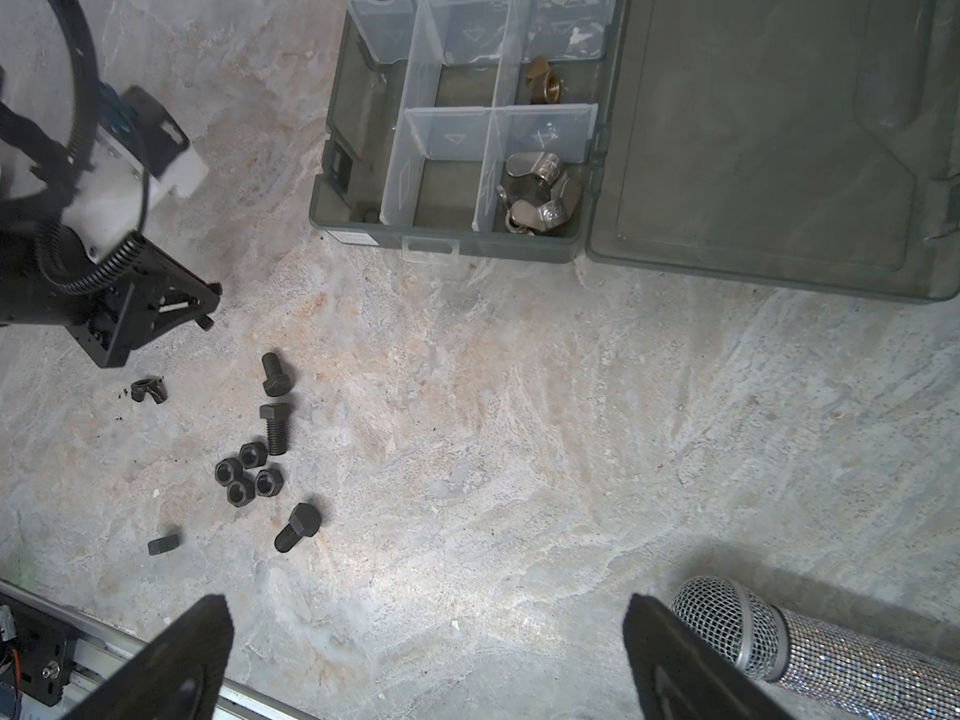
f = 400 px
Query: lateral/vertical alignment correction for the smoky-grey organizer box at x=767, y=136
Roughly is fine.
Result: Right: 0.23 metres, up: 0.11 metres.
Query: lateral/vertical alignment correction for the glittery microphone
Roughly is fine.
Result: Right: 0.22 metres, down: 0.13 metres.
Query: The glittery microphone — depth? Roughly is fine.
Result: Around 0.21 metres.
Query: Tell me whether the jaws would still fall short of the smoky-grey organizer box once pushed 0.56 metres along their axis.
Result: Nope.
